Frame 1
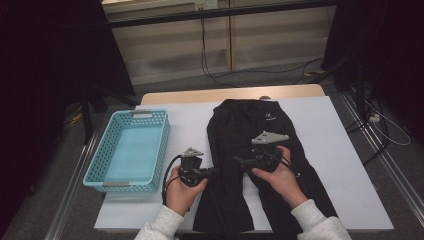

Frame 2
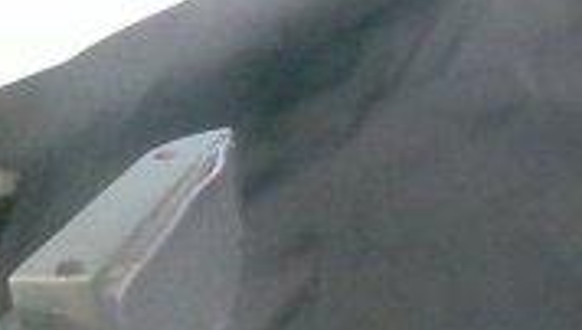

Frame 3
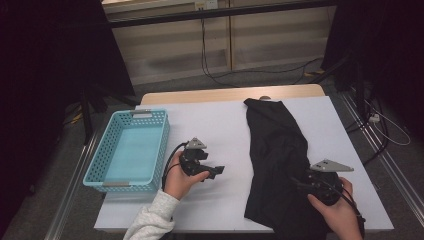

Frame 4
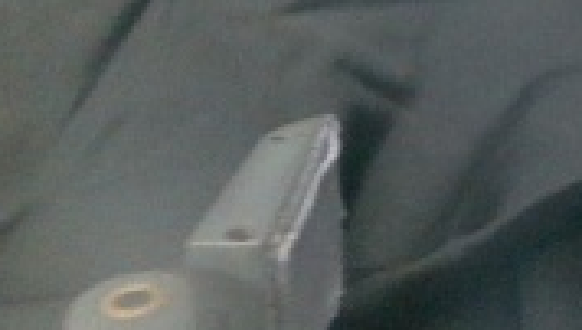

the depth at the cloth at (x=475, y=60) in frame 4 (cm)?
15.5
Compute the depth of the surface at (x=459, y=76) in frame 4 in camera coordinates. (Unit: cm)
15.5
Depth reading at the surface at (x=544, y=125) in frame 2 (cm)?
17.1
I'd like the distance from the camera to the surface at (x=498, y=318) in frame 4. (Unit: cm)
12.7
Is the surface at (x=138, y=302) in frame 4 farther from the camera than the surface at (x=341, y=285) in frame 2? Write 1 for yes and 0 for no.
0
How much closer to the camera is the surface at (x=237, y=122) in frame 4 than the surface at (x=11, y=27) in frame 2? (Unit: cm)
8.4
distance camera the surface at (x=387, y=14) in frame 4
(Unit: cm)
16.5
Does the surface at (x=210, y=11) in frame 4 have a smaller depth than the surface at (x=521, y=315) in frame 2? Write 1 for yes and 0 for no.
0
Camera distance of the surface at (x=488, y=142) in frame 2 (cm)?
17.3
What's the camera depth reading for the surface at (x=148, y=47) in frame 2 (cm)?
18.4
